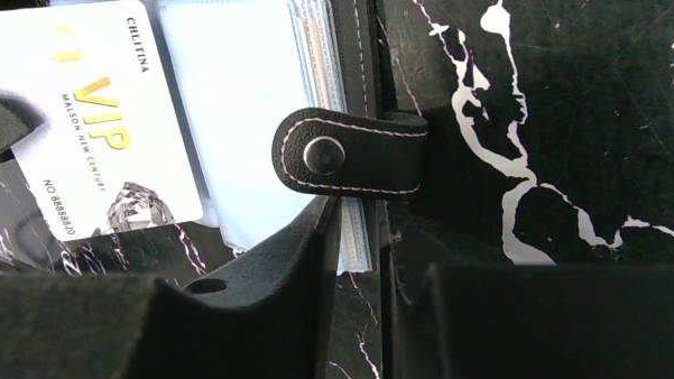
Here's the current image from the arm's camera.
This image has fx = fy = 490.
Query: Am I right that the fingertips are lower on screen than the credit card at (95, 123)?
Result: yes
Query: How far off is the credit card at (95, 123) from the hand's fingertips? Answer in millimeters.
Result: approx. 92 mm
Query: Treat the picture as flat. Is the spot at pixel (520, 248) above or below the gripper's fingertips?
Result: below
